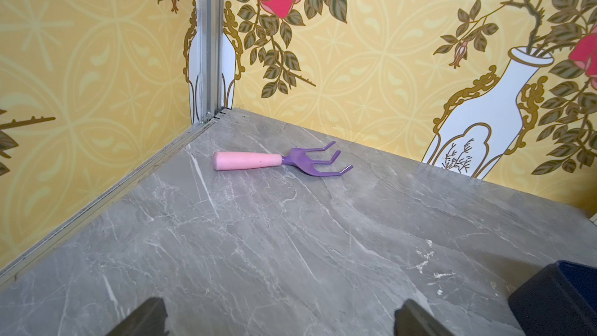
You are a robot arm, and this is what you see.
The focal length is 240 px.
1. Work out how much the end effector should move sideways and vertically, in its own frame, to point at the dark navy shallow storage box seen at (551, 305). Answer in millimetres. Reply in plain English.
The alignment correction needed for the dark navy shallow storage box seen at (551, 305) in the tool frame is 246 mm right and 106 mm down.
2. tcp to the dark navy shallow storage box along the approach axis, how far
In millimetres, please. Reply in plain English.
Projected onto the approach axis, the distance from the fingertips to the dark navy shallow storage box comes to 80 mm.
